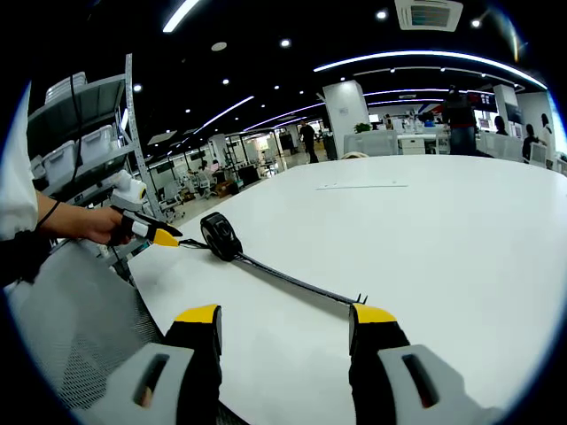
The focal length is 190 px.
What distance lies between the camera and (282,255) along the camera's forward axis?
12.30 inches

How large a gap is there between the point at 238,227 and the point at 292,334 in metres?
0.359

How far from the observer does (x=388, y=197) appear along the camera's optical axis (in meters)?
0.412

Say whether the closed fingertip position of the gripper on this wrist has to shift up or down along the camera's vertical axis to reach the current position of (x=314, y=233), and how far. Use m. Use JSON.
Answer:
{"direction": "up", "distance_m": 0.035}

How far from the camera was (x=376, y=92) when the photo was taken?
4588 mm

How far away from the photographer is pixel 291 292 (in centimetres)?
22.7

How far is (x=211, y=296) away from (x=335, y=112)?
5703mm

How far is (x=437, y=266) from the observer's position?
179 millimetres

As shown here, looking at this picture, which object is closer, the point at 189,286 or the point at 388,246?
the point at 388,246

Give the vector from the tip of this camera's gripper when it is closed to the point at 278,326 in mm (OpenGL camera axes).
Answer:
(-13, -56, -56)

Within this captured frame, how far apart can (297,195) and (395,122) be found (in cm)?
528.3

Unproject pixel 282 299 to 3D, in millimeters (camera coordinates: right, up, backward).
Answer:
(-5, -101, -219)

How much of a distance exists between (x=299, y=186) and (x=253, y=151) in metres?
5.179

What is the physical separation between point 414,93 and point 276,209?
7.107 m

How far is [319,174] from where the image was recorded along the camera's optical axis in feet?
2.765

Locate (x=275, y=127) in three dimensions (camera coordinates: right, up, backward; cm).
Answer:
(-33.7, 292.9, -551.3)

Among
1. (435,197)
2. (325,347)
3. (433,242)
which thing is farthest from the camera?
(435,197)

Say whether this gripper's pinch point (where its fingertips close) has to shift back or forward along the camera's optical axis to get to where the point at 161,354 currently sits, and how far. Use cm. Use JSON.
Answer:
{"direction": "back", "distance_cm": 7.8}

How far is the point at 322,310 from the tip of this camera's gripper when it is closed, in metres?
0.082

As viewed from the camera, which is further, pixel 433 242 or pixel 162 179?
pixel 162 179

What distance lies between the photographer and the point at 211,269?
324mm

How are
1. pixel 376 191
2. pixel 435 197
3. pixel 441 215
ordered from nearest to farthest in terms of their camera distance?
pixel 441 215, pixel 435 197, pixel 376 191

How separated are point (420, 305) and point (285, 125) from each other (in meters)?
6.223

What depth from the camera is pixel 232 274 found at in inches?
11.53

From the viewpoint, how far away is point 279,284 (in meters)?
0.248

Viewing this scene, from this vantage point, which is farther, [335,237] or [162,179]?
[162,179]

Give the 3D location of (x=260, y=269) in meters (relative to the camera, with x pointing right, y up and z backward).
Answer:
(-0.042, -0.081, -0.290)
